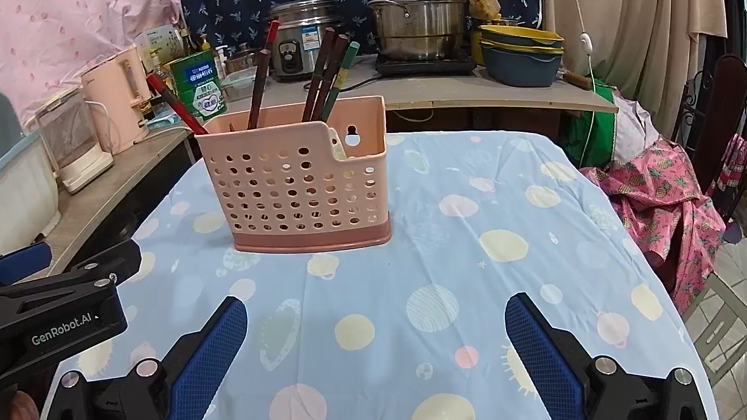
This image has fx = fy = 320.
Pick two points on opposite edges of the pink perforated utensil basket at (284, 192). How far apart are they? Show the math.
Physical span ~ 16.0 cm
Opposite edges: (288, 105), (305, 252)
Apparent span = sqrt((305 - 288)**2 + (252 - 105)**2) = 148 px
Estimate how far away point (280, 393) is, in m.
0.215
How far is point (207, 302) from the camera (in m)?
0.291
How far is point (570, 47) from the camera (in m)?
0.899
